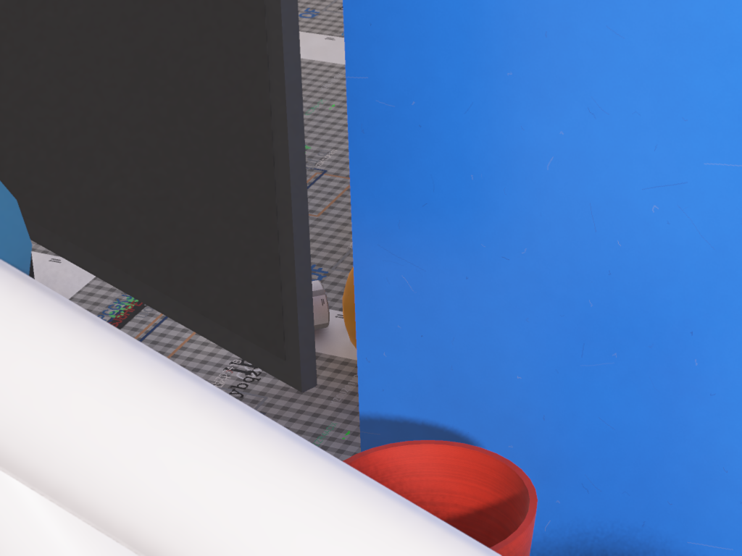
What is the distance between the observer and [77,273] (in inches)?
48.89

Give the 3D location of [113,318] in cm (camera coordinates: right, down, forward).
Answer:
(-14.1, 2.2, 119.4)

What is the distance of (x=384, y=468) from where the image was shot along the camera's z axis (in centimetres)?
87.7

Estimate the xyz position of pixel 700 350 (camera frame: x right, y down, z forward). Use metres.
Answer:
(0.127, 0.028, 0.844)

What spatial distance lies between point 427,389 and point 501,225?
9.5 cm

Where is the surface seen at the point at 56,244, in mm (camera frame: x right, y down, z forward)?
(-140, -15, 975)

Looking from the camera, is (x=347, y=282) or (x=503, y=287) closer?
(x=503, y=287)

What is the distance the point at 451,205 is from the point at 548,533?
0.151 m

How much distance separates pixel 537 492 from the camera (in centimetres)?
92.2

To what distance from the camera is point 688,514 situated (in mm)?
880

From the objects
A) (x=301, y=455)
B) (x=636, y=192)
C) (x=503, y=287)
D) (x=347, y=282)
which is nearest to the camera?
(x=301, y=455)

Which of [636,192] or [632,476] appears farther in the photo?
[632,476]

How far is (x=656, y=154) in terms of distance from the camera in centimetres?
81.8

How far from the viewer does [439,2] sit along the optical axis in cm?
84.5

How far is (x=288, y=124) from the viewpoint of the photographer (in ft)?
2.660

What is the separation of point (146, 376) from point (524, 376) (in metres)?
0.322

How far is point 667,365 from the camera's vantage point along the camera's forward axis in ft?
2.808

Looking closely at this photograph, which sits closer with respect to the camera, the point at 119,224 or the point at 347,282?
the point at 119,224

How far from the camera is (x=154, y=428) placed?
0.593 metres

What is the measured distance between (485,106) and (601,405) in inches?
5.18

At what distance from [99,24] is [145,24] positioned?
0.109 ft

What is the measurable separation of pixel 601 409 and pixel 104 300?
41.0 cm

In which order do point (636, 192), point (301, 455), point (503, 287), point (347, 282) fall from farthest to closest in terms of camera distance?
point (347, 282) > point (503, 287) > point (636, 192) > point (301, 455)
